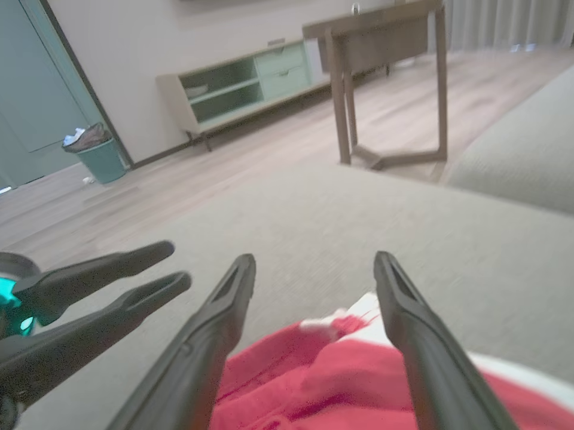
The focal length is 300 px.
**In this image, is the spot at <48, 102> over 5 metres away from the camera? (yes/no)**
No

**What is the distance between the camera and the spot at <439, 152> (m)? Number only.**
1.17

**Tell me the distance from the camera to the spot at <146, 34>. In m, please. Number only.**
2.04

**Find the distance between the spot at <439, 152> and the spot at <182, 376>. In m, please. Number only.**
1.31

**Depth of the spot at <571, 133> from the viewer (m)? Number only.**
0.40

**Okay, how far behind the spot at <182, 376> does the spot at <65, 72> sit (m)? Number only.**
2.11

